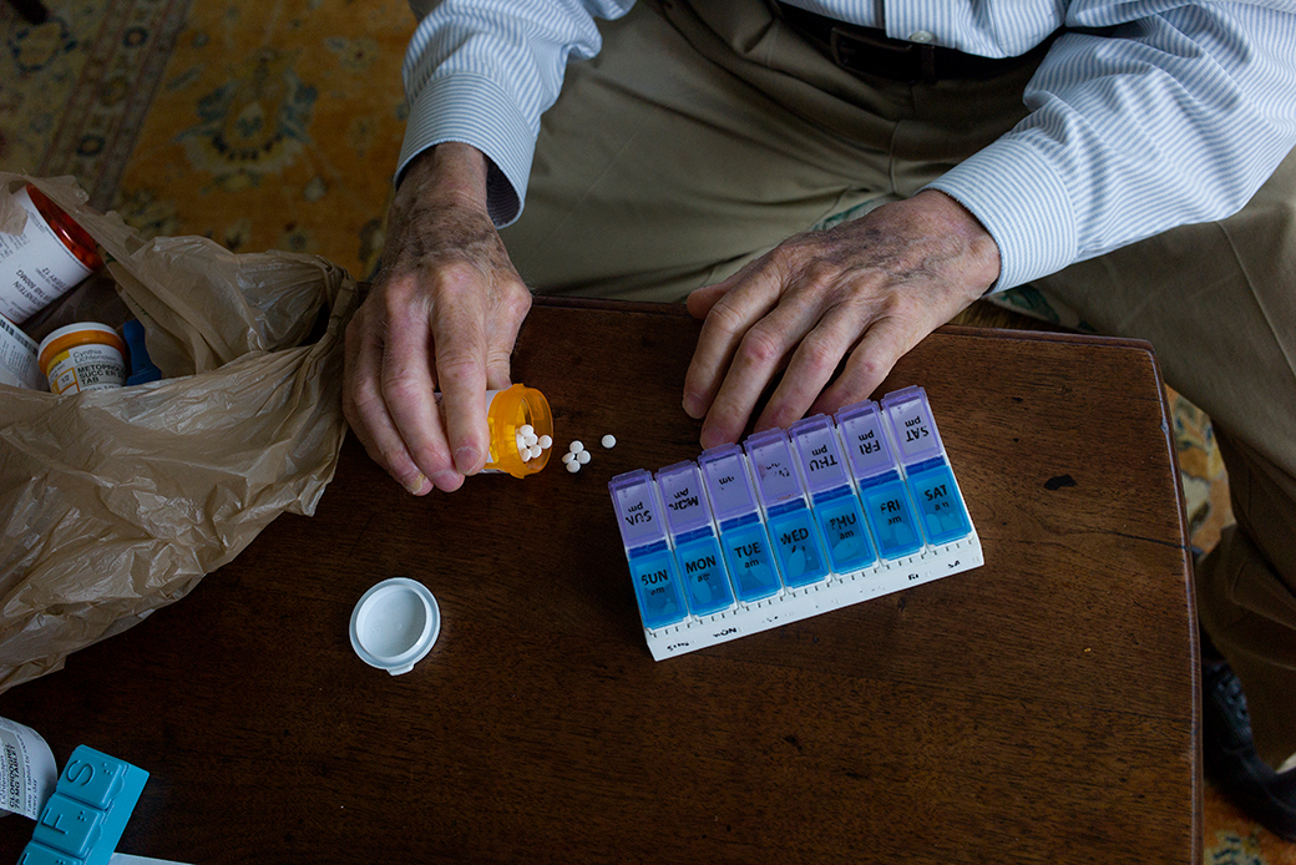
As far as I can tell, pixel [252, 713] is 0.439 metres from the camera.
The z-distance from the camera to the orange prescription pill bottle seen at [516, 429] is 0.459 metres.
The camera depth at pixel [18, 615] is 0.418 metres.
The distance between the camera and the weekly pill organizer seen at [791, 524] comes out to 0.421 metres.
